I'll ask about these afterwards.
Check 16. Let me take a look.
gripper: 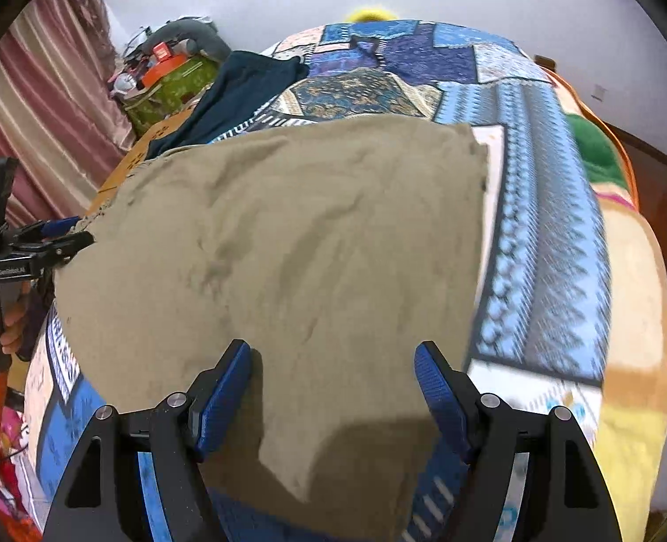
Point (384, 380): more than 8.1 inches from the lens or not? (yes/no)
No

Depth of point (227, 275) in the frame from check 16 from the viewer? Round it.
6 inches

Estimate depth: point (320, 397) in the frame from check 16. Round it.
4 inches

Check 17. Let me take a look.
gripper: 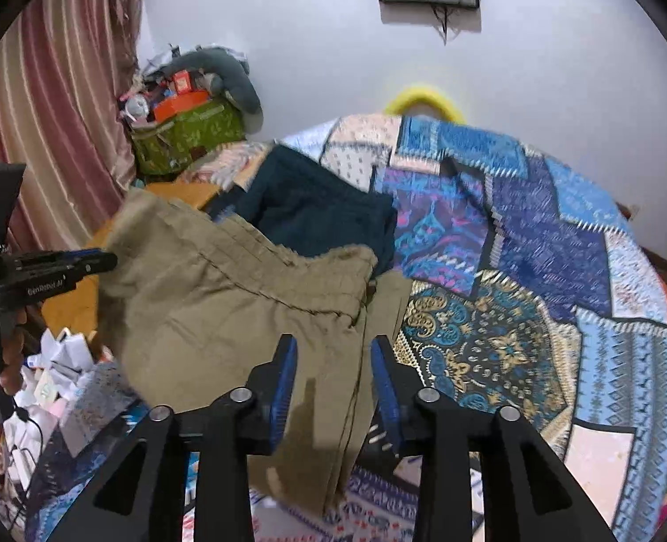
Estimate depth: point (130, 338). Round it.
8 inches

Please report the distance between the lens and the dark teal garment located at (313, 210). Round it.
12 inches

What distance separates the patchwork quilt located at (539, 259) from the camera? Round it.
11 inches

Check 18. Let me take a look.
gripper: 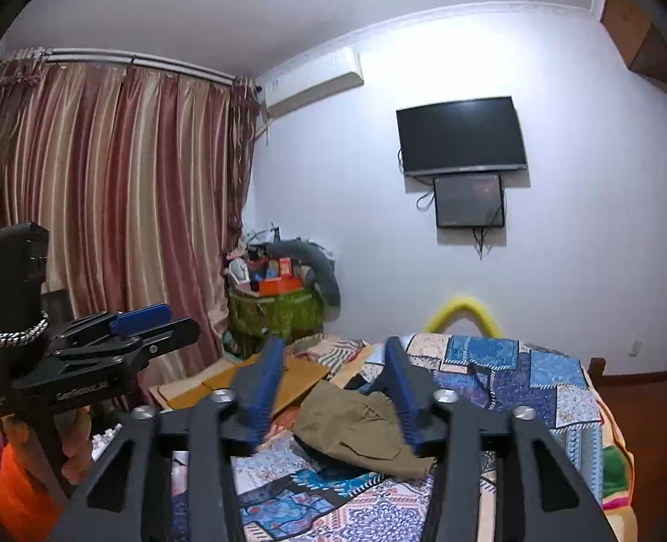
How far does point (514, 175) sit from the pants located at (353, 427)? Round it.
57 inches

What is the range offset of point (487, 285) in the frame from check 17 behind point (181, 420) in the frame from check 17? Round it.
6 inches

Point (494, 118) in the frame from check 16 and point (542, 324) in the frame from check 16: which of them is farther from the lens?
Point (494, 118) in the frame from check 16

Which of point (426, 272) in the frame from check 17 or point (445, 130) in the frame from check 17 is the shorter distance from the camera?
Point (426, 272) in the frame from check 17

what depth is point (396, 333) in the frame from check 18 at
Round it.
69 inches

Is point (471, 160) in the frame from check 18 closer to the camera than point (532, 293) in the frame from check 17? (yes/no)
No

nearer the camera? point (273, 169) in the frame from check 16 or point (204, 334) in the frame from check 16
Point (204, 334) in the frame from check 16

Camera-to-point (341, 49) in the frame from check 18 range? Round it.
57 inches

